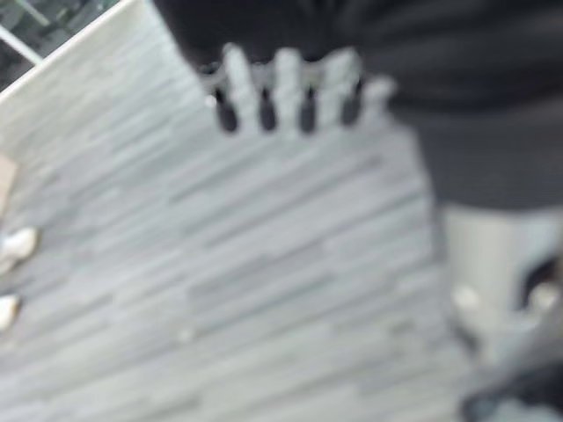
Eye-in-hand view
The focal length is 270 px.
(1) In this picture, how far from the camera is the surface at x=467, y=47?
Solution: About 62 mm
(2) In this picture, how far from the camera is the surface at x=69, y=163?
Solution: About 1005 mm
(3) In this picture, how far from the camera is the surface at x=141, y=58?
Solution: About 1202 mm
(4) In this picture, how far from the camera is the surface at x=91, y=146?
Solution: About 1005 mm
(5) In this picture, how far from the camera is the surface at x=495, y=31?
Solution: About 57 mm
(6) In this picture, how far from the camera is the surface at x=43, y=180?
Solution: About 1014 mm
